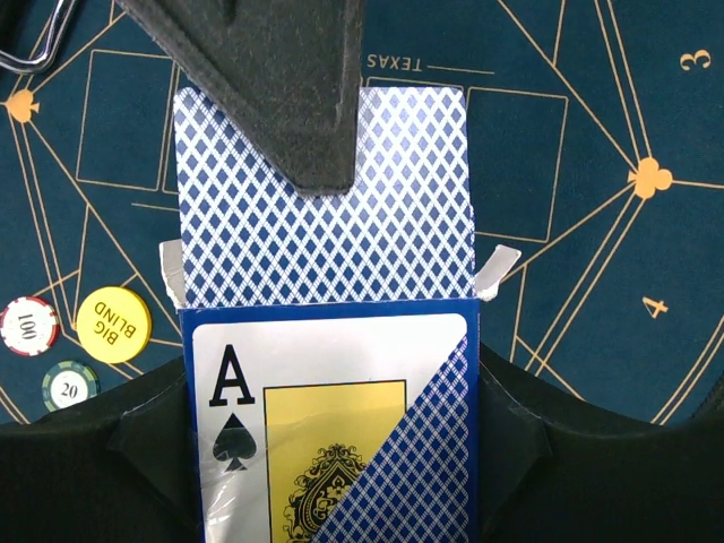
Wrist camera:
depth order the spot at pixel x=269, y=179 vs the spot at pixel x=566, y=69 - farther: spot at pixel x=566, y=69
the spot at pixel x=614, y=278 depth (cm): 27
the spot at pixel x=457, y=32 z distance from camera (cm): 27
